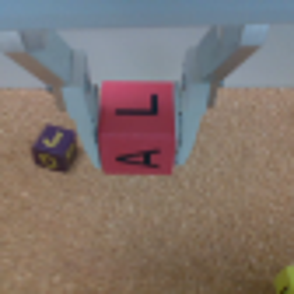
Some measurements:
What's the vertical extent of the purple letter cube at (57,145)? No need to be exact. approximately 4cm
